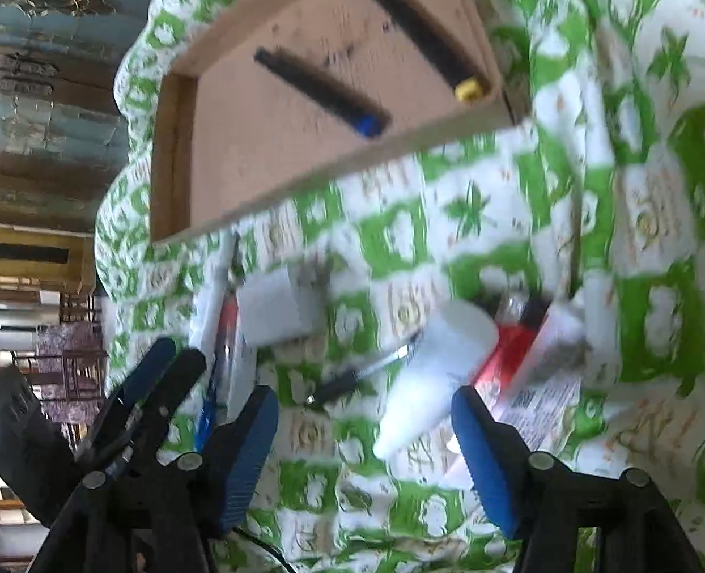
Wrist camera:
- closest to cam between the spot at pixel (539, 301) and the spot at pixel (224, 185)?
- the spot at pixel (539, 301)
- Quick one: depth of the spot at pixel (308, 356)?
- 22.4 cm
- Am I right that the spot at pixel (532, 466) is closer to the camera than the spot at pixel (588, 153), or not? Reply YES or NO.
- YES
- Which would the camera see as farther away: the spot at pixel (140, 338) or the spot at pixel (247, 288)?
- the spot at pixel (140, 338)
